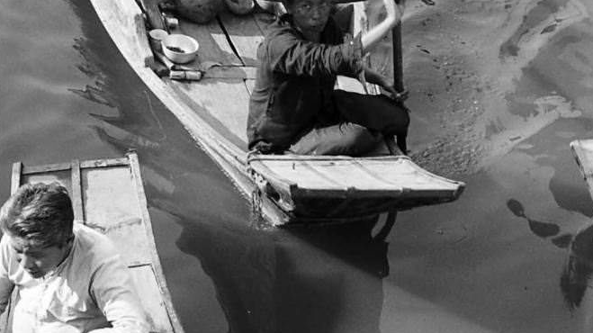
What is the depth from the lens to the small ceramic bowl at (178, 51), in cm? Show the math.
Opposite edges: (161, 49), (199, 49)
Physical span across the line of sight ≈ 21.3 cm
Apparent span = 199 - 161 = 38 px
Focal length ≈ 1110 px
Distance from the camera = focal length × physical span / apparent span = 1110 × 21.3 / 38 = 622.2 cm
